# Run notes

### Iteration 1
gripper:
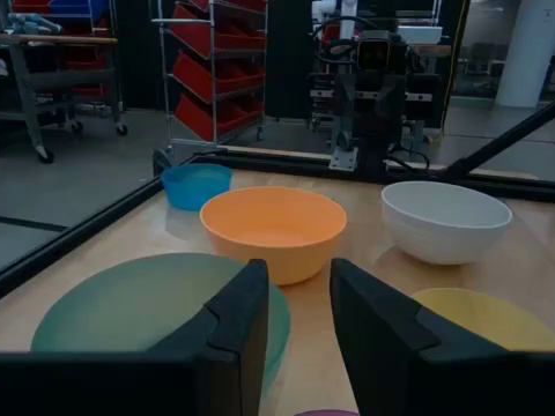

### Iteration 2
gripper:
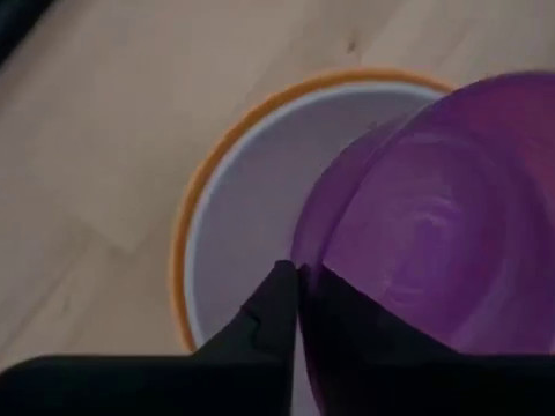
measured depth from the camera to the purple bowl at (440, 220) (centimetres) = 13
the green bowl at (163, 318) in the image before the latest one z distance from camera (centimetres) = 32
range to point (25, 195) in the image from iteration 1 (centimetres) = 237
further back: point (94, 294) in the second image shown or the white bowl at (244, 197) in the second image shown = point (94, 294) in the second image shown
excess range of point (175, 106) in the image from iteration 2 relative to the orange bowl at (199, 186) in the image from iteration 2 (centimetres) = 7
